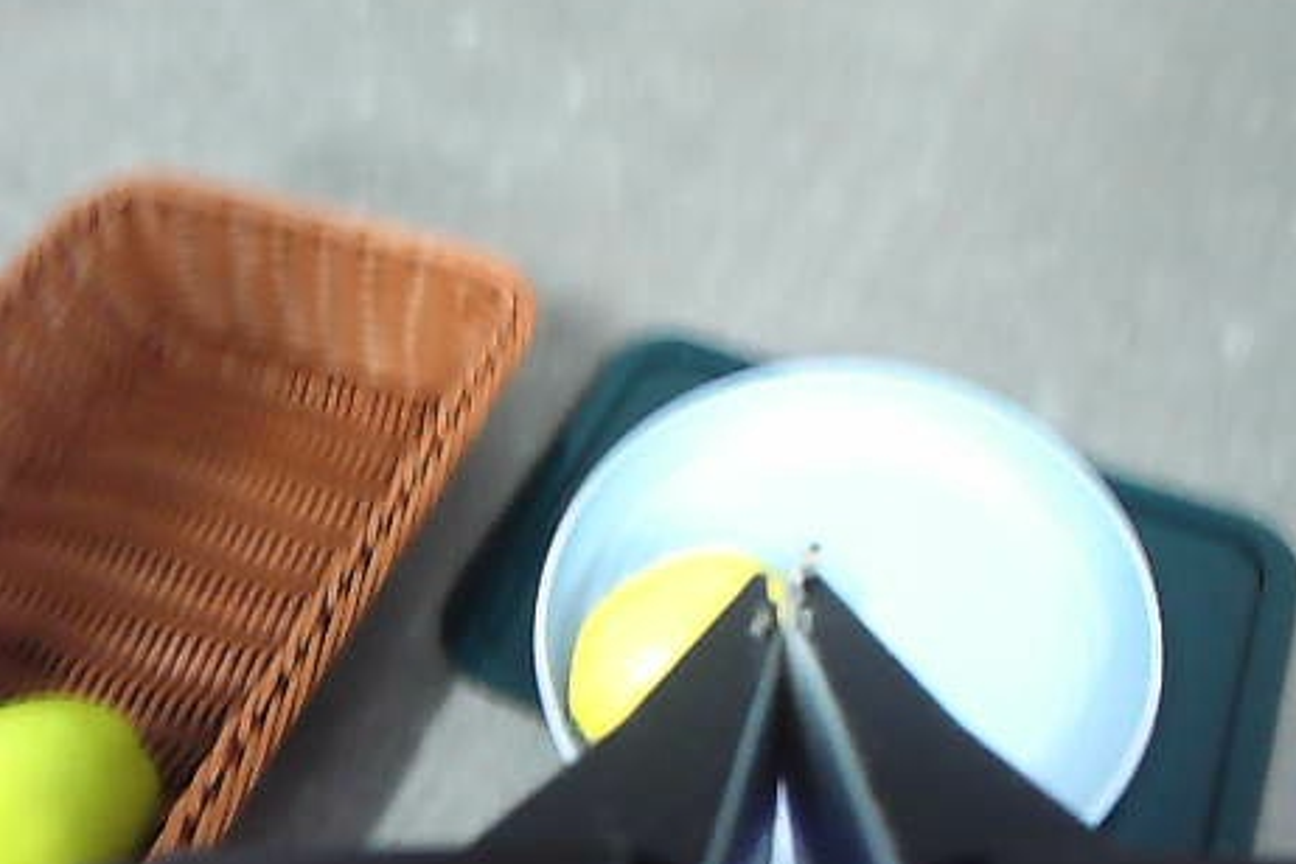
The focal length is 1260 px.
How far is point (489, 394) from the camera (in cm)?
42.5
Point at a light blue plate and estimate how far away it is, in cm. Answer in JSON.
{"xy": [974, 542], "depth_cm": 44.4}
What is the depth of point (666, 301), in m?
0.54
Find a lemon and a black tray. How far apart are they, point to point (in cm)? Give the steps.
Lemon: at (657, 612), depth ≈ 36.9 cm
Black tray: at (1224, 570), depth ≈ 44.1 cm
Gap in the image plane ≈ 19.0 cm
Depth gap = 44.1 − 36.9 = 7.2 cm
Total distance = √(gap in the image plane² + depth gap²) = √(19.0² + 7.2²) = 20.3 cm
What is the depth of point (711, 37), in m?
0.66
